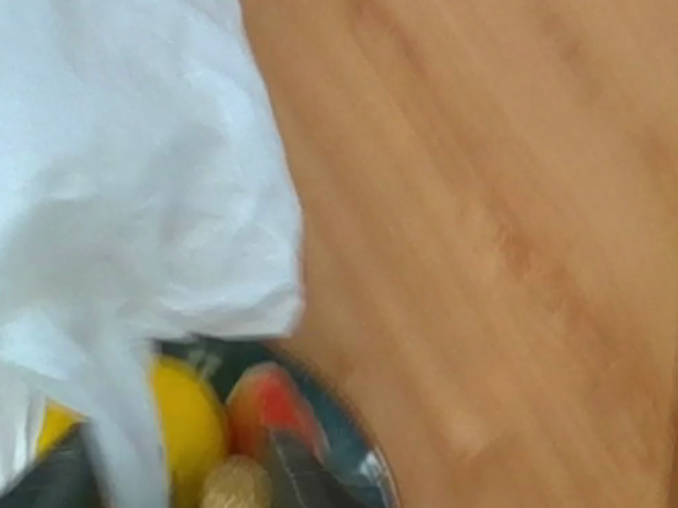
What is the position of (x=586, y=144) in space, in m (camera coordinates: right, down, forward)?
(0.116, -0.051, 0.456)

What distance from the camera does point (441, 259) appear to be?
1.386 ft

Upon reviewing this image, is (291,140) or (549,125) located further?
(549,125)

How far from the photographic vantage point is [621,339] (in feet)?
1.465

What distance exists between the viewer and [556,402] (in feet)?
1.413

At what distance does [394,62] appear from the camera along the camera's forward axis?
0.430 m

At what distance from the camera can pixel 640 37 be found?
475 millimetres

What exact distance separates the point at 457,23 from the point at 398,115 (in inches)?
2.18

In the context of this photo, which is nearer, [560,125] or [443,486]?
[443,486]

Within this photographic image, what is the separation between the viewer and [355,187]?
414 mm

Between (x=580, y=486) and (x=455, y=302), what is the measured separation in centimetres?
10.5

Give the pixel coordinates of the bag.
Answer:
(7, 117)

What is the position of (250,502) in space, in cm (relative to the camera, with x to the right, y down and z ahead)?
(-2.9, 8.2, 28.6)

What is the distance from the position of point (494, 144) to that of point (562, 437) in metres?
0.141

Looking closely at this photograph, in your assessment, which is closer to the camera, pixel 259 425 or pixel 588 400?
pixel 259 425

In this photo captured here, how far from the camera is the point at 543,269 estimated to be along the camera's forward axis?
439mm

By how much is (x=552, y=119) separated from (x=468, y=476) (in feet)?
0.574

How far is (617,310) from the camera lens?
0.448m
